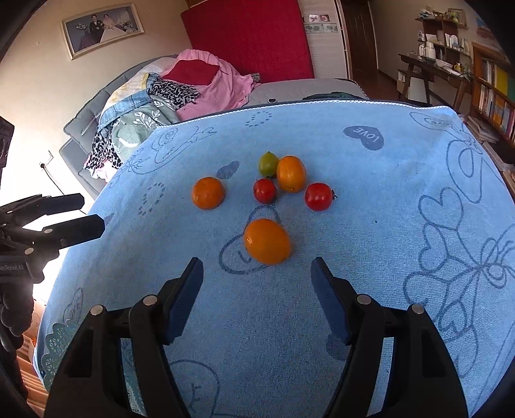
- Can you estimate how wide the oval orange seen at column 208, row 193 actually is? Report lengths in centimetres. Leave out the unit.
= 4.0
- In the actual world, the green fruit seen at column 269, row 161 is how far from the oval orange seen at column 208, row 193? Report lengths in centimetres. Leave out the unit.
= 8.0
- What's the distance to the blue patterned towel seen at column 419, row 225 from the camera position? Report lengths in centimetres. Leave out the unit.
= 14.9
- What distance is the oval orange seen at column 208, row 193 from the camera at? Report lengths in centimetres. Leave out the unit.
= 22.1
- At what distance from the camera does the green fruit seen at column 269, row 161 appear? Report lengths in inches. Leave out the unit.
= 9.0
